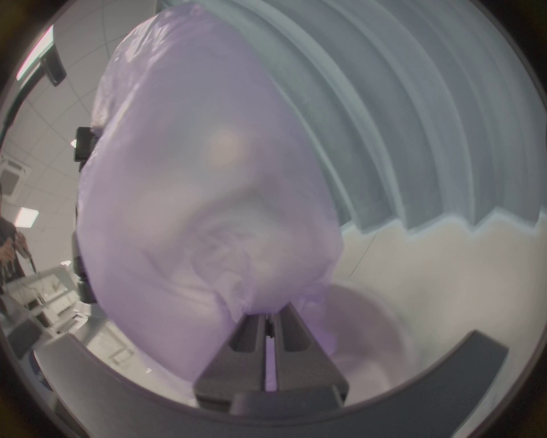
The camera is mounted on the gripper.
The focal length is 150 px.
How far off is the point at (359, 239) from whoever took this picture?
Around 55.6 centimetres
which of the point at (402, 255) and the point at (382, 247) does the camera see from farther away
The point at (382, 247)
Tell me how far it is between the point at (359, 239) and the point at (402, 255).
Around 21.0 centimetres
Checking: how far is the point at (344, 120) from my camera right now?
Around 41.4 centimetres
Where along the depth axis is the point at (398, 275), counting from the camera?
Around 31.0 centimetres
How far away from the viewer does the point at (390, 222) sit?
Around 50.5 centimetres
